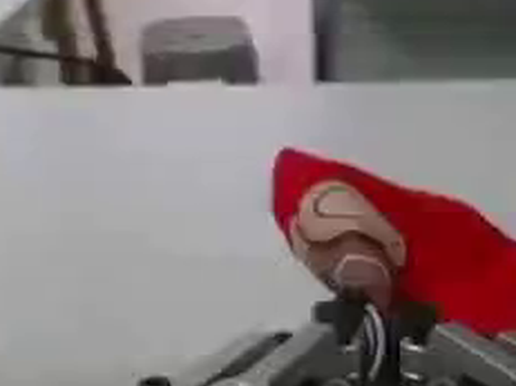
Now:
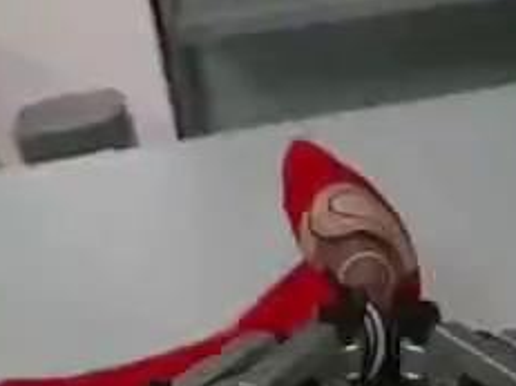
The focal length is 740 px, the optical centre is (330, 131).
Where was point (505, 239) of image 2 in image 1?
out of view
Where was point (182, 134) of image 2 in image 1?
[317, 75]
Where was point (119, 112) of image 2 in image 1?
[244, 43]
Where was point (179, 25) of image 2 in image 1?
out of view
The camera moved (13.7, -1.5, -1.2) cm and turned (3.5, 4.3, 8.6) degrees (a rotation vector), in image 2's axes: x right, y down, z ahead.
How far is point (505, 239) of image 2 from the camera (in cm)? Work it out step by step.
Match in image 1: out of view, so can't triangulate
Estimated depth ≈ 43.9 cm
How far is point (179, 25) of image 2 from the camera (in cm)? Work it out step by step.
Match in image 1: out of view, so can't triangulate
Estimated depth ≈ 132.1 cm
